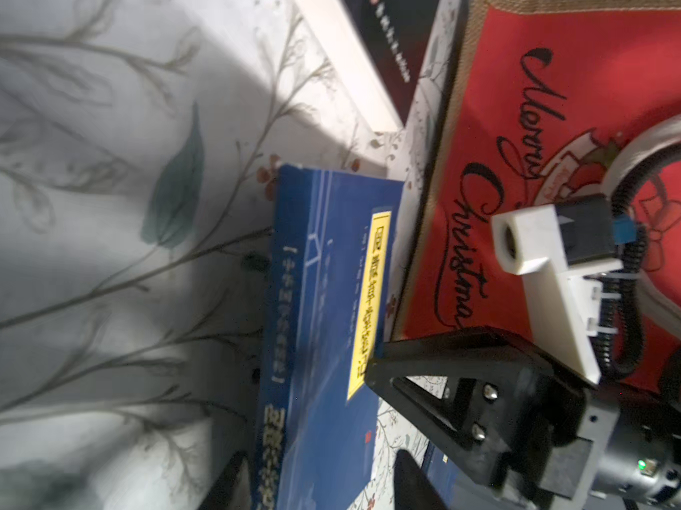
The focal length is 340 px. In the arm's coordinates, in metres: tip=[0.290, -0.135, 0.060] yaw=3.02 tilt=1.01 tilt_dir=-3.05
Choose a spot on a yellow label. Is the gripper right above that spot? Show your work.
Yellow label: pixel (375, 265)
Going straight down, the gripper lands at: (273, 442)
Error right in the image ≈ 0.081 m
Error up in the image ≈ 0.034 m
Image right, in the arm's axes = (cos(yaw), sin(yaw)) = (cos(3.02), sin(3.02)) = (-0.993, 0.121)
Image up, in the arm's axes = (-sin(yaw), cos(yaw)) = (-0.121, -0.993)
Move = error right × image right + error up × image up = 0.081 × (-0.993, 0.121) + 0.034 × (-0.121, -0.993) = (-0.085, -0.024) m
Target = tip + move = (0.290, -0.135) + (-0.085, -0.024) = (0.205, -0.159) m
Distance to move = √((-0.085)² + (-0.024)²) = 0.088 m
Lined up (within 0.02 m)? 0.088 ≥ 0.02, so no
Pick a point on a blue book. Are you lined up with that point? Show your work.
Blue book: pixel (335, 220)
Going straight down, the gripper lands at: (273, 442)
Error right in the image ≈ 0.033 m
Error up in the image ≈ 0.060 m
Image right, in the arm's axes = (cos(yaw), sin(yaw)) = (cos(3.02), sin(3.02)) = (-0.993, 0.121)
Image up, in the arm's axes = (-sin(yaw), cos(yaw)) = (-0.121, -0.993)
Move = error right × image right + error up × image up = 0.033 × (-0.993, 0.121) + 0.060 × (-0.121, -0.993) = (-0.040, -0.056) m
Target = tip + move = (0.290, -0.135) + (-0.040, -0.056) = (0.250, -0.191) m
Distance to move = √((-0.040)² + (-0.056)²) = 0.069 m
Lined up (within 0.02 m)? 0.069 ≥ 0.02, so no
